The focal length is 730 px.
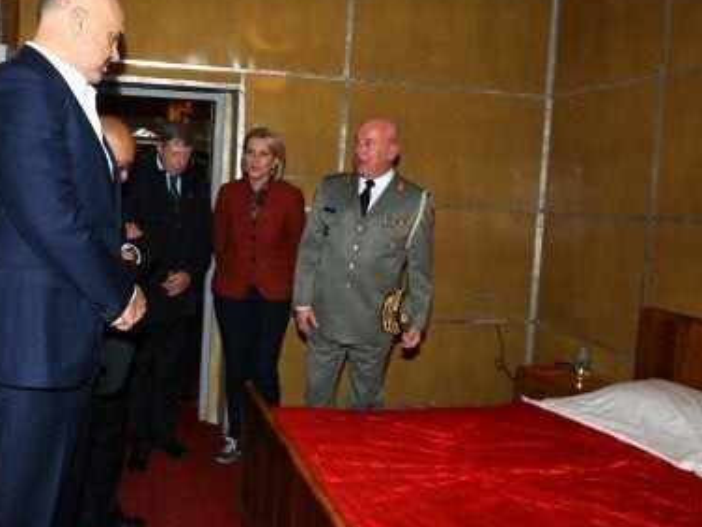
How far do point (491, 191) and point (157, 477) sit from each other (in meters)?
2.87

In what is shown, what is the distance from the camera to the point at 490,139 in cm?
507

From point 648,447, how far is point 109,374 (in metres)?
2.02

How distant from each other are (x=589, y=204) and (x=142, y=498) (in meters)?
3.11

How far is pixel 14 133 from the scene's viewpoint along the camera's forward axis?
5.84ft

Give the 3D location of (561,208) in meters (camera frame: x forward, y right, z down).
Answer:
(4.93, 1.43, -0.37)

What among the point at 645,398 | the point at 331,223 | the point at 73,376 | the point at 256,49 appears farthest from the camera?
the point at 256,49

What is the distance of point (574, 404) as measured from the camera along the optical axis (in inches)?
125

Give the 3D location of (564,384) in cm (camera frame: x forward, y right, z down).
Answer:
(409, 121, 68)

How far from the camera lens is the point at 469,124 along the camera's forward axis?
5026mm

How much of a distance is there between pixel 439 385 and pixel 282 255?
1.71 metres

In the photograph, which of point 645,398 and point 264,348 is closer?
point 645,398

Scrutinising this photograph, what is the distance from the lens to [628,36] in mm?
4232

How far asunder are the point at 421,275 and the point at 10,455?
7.36 feet

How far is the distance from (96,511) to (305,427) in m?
0.99

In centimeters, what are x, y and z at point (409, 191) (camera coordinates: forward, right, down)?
(376, 31, -37)

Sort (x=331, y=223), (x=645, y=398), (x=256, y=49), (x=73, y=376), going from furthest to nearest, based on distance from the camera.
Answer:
1. (x=256, y=49)
2. (x=331, y=223)
3. (x=645, y=398)
4. (x=73, y=376)

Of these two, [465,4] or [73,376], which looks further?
[465,4]

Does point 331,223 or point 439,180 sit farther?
point 439,180

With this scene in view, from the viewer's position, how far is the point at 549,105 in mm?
5129

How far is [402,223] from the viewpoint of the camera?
3.72m

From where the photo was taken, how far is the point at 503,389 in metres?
5.23

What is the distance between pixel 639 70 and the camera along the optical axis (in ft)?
13.4
